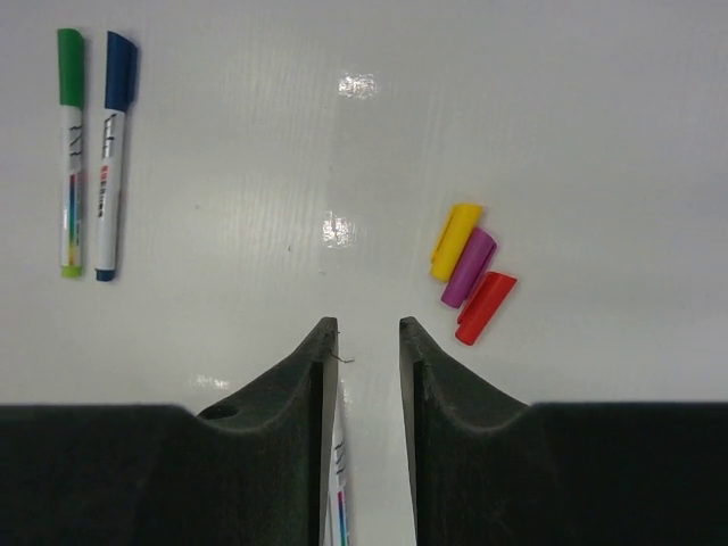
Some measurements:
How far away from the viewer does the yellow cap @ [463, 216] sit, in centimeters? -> 22cm
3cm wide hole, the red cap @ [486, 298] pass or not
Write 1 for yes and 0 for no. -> 1
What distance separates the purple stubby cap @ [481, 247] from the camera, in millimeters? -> 222mm
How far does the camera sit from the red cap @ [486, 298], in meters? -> 0.22m
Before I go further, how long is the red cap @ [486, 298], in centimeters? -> 4cm
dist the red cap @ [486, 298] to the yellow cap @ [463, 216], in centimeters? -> 4cm
